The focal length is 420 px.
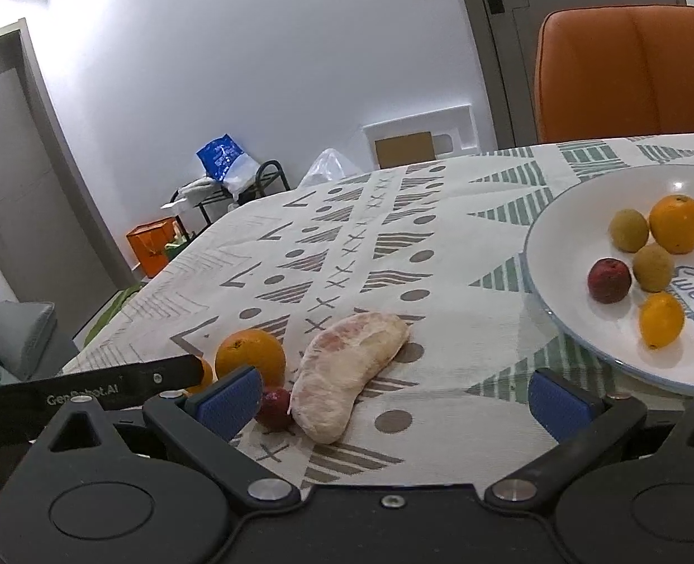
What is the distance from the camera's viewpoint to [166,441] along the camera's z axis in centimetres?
7.5

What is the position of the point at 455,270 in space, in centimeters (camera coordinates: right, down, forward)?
(7.2, -0.8, 27.0)

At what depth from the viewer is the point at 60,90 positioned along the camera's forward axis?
198.2cm

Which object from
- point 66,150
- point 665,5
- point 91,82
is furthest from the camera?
point 66,150

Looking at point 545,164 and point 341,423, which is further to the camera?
point 545,164

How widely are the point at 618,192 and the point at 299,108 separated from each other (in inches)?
66.66

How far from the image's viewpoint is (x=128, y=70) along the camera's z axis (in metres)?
1.844

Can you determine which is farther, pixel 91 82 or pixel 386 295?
pixel 91 82

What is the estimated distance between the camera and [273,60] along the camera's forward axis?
1.618 meters

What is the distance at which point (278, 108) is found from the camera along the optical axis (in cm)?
175.0

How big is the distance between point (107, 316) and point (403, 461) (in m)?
2.688

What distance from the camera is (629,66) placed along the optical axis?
0.500 meters

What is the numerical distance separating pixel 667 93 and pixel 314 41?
4.596 ft

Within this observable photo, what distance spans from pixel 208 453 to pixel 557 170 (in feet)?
1.230

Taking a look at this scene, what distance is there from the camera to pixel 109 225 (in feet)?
8.058

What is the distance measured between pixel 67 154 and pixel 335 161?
1833 millimetres

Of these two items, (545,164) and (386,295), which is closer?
(386,295)

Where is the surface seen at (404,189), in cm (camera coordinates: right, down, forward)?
(5.9, -9.6, 42.5)

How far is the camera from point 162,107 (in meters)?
1.923

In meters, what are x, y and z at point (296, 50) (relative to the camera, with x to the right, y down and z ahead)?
(-0.233, -0.968, 1.563)

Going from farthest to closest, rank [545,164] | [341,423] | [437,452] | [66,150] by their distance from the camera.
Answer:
[66,150] → [545,164] → [341,423] → [437,452]

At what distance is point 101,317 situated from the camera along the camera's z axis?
2.346 meters

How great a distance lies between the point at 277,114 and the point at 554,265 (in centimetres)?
178.5
